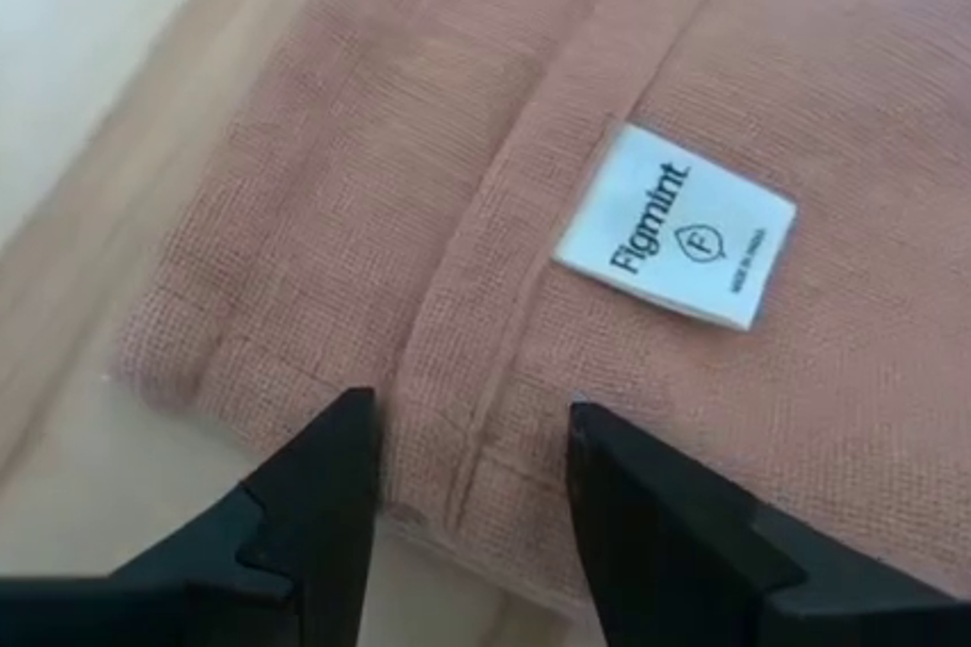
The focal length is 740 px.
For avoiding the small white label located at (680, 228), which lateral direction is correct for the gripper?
left
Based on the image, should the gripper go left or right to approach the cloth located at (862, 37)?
right
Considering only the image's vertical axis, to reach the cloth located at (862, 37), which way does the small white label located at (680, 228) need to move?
up
